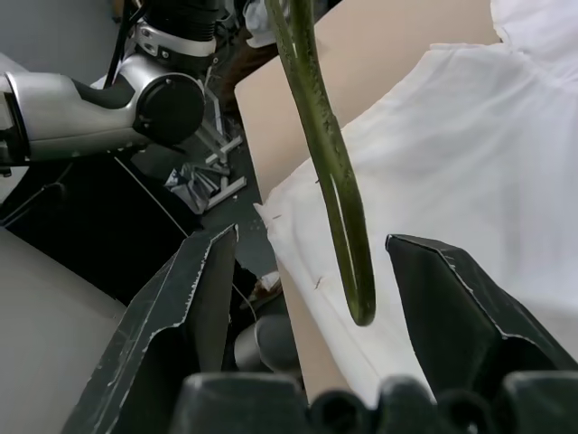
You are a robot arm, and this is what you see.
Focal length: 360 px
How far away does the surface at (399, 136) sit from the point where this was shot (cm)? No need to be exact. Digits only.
32
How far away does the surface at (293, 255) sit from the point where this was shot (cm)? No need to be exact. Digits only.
29
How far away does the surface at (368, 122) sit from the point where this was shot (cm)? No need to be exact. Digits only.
35
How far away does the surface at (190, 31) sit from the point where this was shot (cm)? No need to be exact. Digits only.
28
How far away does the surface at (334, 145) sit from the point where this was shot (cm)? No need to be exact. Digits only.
8
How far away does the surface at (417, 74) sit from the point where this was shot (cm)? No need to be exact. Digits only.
35
